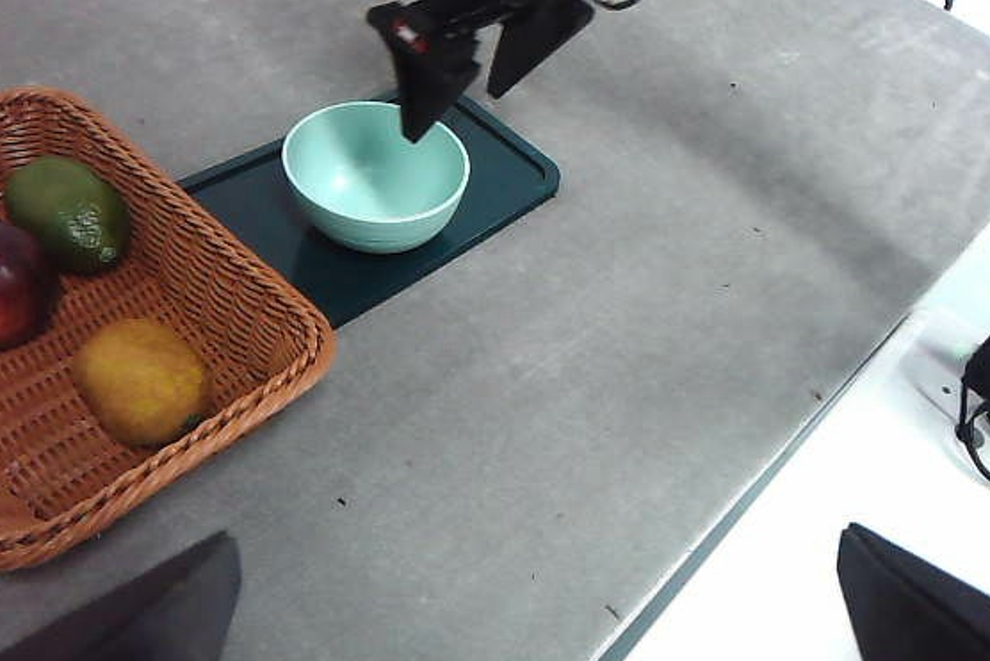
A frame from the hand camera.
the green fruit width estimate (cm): 4.8
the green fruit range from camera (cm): 45.7
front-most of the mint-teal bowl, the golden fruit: golden fruit
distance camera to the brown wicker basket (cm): 46.0
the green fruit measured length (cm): 7.3
